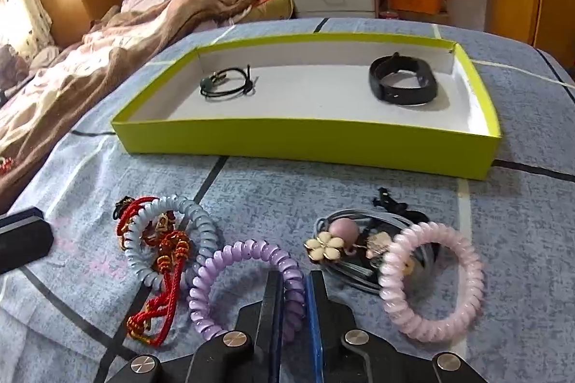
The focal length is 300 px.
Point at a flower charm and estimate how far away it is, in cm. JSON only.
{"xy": [324, 247], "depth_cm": 12.8}
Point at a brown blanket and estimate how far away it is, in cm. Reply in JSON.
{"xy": [56, 101], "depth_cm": 53.2}
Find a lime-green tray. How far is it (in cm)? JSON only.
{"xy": [311, 107], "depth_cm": 21.8}
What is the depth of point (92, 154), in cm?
24.2
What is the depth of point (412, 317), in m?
0.101
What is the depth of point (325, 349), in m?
0.075
